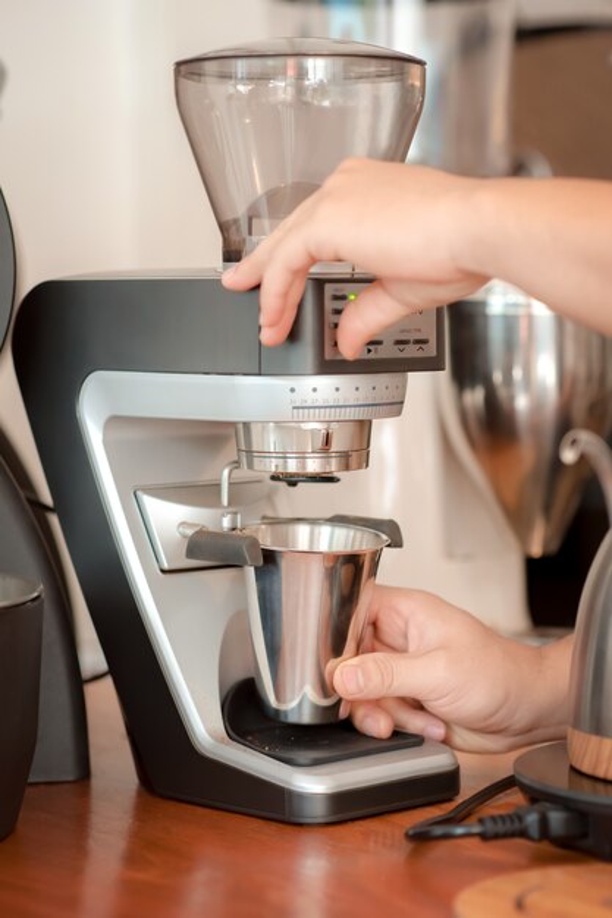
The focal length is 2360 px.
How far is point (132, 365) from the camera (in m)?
1.191
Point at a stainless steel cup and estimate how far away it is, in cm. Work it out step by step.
Pixel: (308, 610)
Endpoints: (289, 722), (323, 521)
Apparent span = sqrt((323 - 289)^2 + (722 - 521)^2) = 204 px
Actual span ≈ 10.1 cm
Depth = focal length * actual span / apparent span = 2360 * 10.1 / 204 = 116.8 cm
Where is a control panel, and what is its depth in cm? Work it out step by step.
Pixel: (389, 339)
Endpoints: (325, 310), (436, 346)
Apparent span = sqrt((436 - 325)^2 + (346 - 310)^2) = 117 px
Actual span ≈ 5.8 cm
Depth = focal length * actual span / apparent span = 2360 * 5.8 / 117 = 117.0 cm
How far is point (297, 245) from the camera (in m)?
1.097
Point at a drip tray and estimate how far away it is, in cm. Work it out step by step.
Pixel: (300, 735)
Endpoints: (223, 717), (421, 744)
Apparent span = sqrt((421 - 223)^2 + (744 - 717)^2) = 200 px
Actual span ≈ 10.1 cm
Depth = focal length * actual span / apparent span = 2360 * 10.1 / 200 = 119.2 cm
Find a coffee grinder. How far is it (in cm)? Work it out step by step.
Pixel: (231, 445)
Endpoints: (213, 802), (248, 46)
Apparent span = sqrt((248 - 213)^2 + (802 - 46)^2) = 757 px
Actual span ≈ 38.7 cm
Depth = focal length * actual span / apparent span = 2360 * 38.7 / 757 = 120.6 cm
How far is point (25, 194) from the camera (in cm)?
147.8
